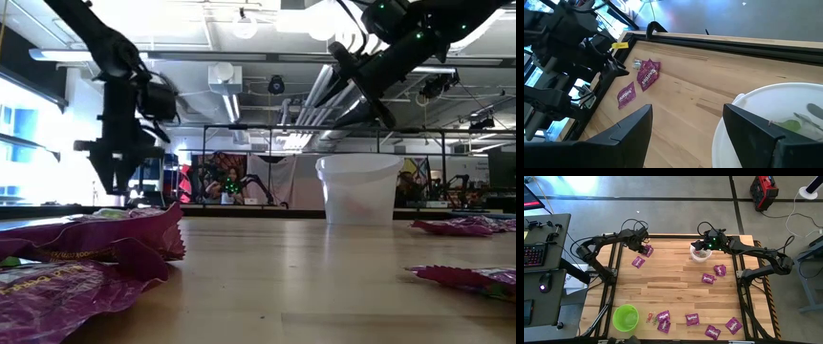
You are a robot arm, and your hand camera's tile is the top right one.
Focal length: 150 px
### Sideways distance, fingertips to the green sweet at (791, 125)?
right by 0.144m

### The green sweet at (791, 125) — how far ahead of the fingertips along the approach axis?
approx. 0.073m

